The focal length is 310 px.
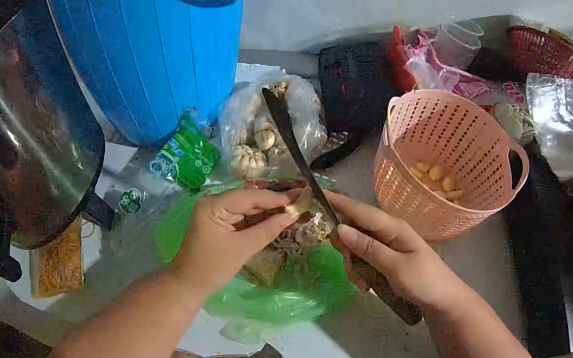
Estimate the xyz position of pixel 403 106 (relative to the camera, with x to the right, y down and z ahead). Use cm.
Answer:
(15.1, -9.8, 37.5)

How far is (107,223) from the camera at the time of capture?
1.194ft

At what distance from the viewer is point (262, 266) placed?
1.067 ft

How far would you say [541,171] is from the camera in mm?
340

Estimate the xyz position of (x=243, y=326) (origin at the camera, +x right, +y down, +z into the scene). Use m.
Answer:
(-0.052, 0.165, 0.317)

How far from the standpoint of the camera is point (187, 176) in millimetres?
404

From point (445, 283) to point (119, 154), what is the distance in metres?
0.47

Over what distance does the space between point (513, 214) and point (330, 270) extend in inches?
11.27

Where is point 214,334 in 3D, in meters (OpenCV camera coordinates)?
(-0.089, 0.175, 0.315)

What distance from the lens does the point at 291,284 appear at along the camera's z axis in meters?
0.33

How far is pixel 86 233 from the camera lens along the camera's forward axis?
359 mm

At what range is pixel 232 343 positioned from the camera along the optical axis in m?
0.31

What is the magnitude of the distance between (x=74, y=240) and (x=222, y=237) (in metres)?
0.26

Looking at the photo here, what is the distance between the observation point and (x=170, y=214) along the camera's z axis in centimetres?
37.2

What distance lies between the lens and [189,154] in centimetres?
40.2
